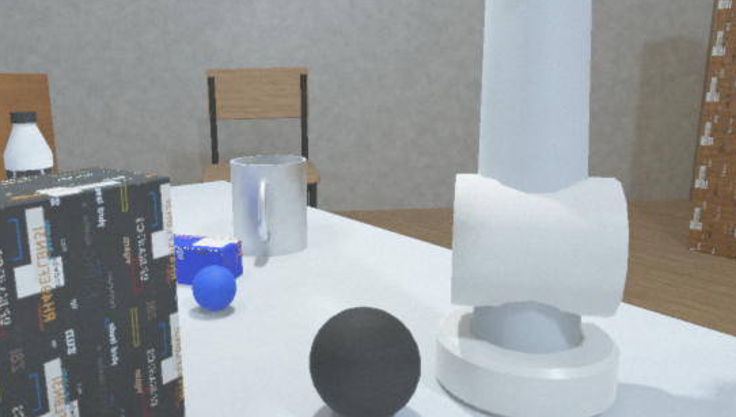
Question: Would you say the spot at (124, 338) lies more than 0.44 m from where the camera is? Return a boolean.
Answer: false

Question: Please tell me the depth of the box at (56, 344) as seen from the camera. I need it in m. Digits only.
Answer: 0.236

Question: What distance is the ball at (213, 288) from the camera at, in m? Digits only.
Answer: 0.499

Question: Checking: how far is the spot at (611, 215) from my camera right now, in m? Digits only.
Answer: 0.355

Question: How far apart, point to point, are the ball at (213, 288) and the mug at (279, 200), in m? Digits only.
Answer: 0.190

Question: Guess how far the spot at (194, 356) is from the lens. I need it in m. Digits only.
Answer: 0.432

